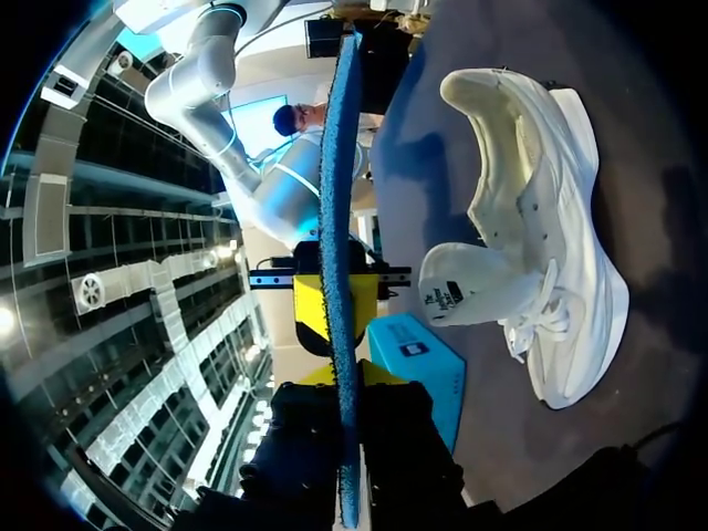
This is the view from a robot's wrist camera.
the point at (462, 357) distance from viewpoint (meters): 0.39
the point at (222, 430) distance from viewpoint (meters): 4.39
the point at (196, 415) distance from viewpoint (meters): 3.76
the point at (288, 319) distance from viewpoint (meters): 2.57
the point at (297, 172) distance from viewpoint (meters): 0.30
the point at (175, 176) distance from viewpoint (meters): 4.00
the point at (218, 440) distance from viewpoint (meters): 3.97
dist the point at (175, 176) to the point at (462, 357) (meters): 6.16
